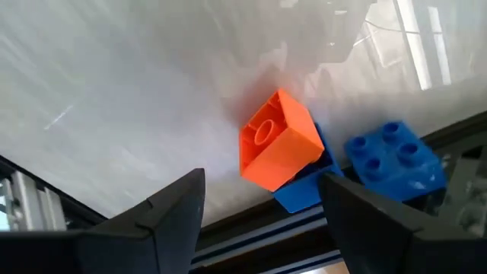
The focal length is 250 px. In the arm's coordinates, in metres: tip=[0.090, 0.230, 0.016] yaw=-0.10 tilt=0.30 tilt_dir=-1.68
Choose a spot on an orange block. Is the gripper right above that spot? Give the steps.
Orange block: at (290, 143)
Where the gripper would land: (268, 179)
Offset right in the picture ≈ 0.007 m
Offset up in the picture ≈ 0.024 m
Picture right, in the arm's axes = (cos(yaw), sin(yaw)) = (cos(-0.10), sin(-0.10)) = (0.995, -0.100)
Picture up, in the arm's axes = (-sin(yaw), cos(yaw)) = (0.100, 0.995)
Move = offset right * picture right + offset up * picture up = 0.007 * (0.995, -0.100) + 0.024 * (0.100, 0.995) = (0.009, 0.023) m
New position = tip + move = (0.090, 0.230) + (0.009, 0.023) = (0.099, 0.253) m
Distance to move = sqrt(0.009^2 + 0.023^2) = 0.025 m
Lined up (within 0.02 m)? 0.025 >= 0.02, so no
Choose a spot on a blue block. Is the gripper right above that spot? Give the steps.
Blue block: at (393, 149)
Where the gripper would land: (268, 179)
Offset right in the picture ≈ 0.060 m
Offset up in the picture ≈ 0.006 m
Picture right, in the arm's axes = (cos(yaw), sin(yaw)) = (cos(-0.10), sin(-0.10)) = (0.995, -0.100)
Picture up, in the arm's axes = (-sin(yaw), cos(yaw)) = (0.100, 0.995)
Move = offset right * picture right + offset up * picture up = 0.060 * (0.995, -0.100) + 0.006 * (0.100, 0.995) = (0.060, 0.000) m
New position = tip + move = (0.090, 0.230) + (0.060, 0.000) = (0.150, 0.230) m
Distance to move = sqrt(0.060^2 + 0.000^2) = 0.060 m
Lined up (within 0.02 m)? 0.060 >= 0.02, so no
